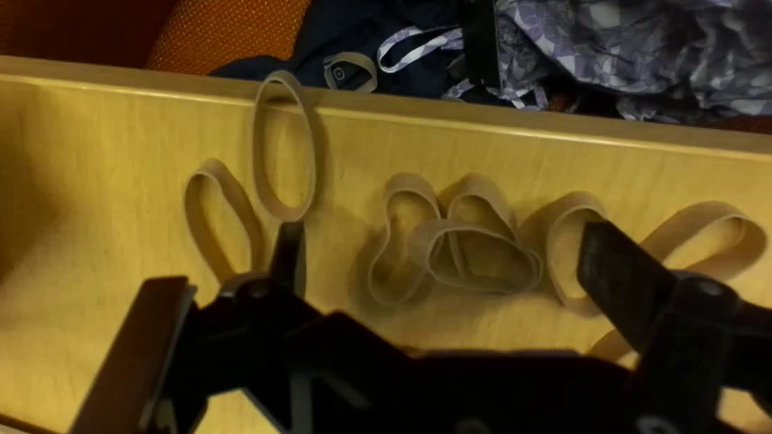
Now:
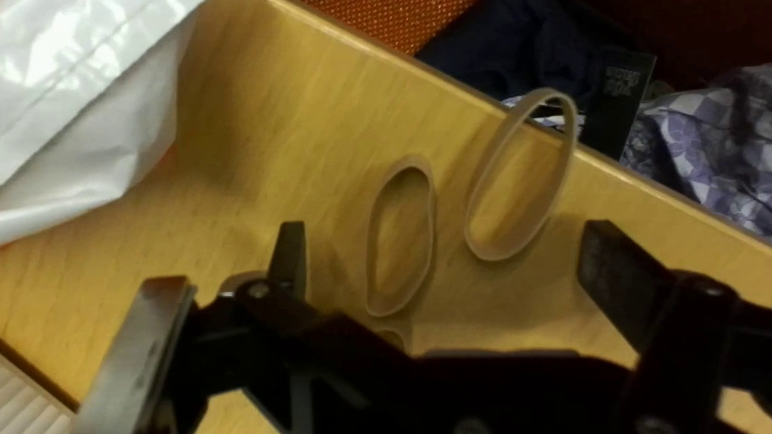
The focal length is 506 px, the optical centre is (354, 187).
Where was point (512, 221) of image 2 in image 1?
[307, 183]
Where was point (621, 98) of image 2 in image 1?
[479, 2]
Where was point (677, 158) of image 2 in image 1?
[539, 41]
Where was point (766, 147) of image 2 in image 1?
[591, 8]
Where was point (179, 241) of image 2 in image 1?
[76, 291]
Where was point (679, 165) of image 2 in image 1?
[543, 46]
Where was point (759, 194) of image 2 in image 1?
[610, 49]
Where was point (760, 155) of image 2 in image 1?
[590, 17]
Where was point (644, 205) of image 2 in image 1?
[397, 133]
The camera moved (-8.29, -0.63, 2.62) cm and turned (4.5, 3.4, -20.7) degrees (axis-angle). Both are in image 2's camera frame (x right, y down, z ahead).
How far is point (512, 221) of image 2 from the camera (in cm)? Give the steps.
Match in image 1: (307, 183)
Lens distortion: small
Without the rotation = (307, 183) rotated by (-4.5, -3.4, 20.7) degrees = (274, 200)
Parallax in x = 274 - 512 = -238 px
Pixels from centre = 274 - 354 = -80 px
Depth = (focal length · move right - pixels from centre · move ahead) / parallax = (506 · (-8.29) - (-80) · 2.62) / (-238) = (-4194.74 - (-209.6)) / (-238) = -3985.14 / (-238) = 16.7 cm
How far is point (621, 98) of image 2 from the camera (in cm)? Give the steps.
Match in image 1: (479, 2)
Lens distortion: small
Without the rotation = (479, 2) rotated by (-4.5, -3.4, 20.7) degrees = (494, 96)
Parallax in x = 494 - 621 = -127 px
Pixels from centre = 494 - 354 = 140 px
Depth = (focal length · move right - pixels from centre · move ahead) / parallax = (506 · (-8.29) - 140 · 2.62) / (-127) = (-4194.74 - 366.8) / (-127) = -4561.54 / (-127) = 35.9 cm
